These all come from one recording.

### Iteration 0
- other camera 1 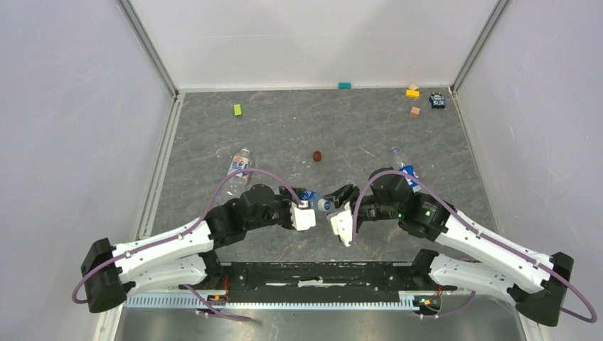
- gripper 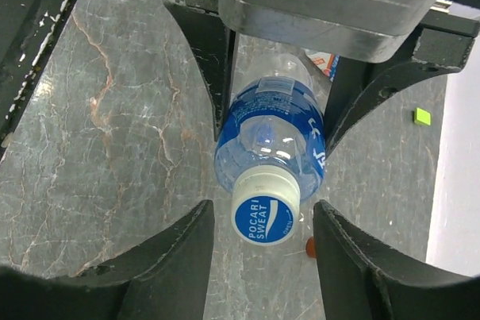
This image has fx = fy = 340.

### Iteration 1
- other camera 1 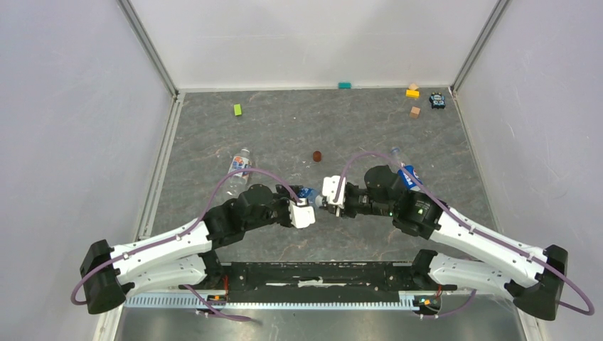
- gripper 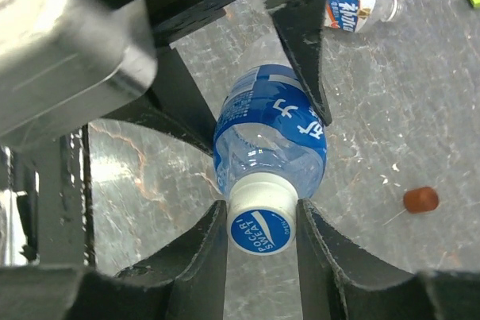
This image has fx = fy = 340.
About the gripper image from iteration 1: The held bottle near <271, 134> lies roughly 3.6 cm from the fingertips.
